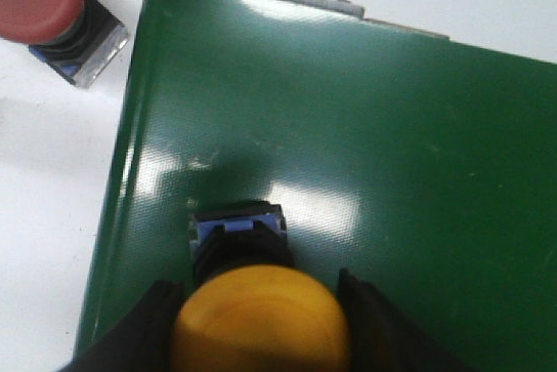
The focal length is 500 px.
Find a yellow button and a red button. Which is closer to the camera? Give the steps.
Yellow button: pixel (260, 355), depth ≈ 10.2 cm
Red button: pixel (26, 9), depth ≈ 17.1 cm
Compare the depths: 10.2 < 17.1
Closer to the camera: yellow button
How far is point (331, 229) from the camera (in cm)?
18.4
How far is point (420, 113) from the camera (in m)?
0.184
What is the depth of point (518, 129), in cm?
18.6
